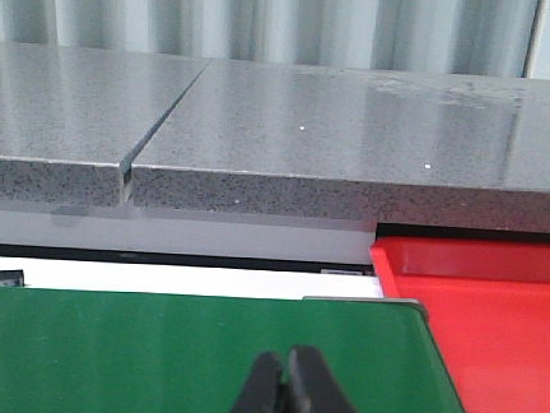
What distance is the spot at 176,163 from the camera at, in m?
0.539m

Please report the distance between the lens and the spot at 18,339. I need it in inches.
13.2in

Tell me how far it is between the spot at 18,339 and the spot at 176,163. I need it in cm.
23.6cm

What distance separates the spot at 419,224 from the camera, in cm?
56.0cm

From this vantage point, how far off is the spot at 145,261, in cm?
57.6cm

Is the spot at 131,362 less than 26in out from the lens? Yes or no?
Yes

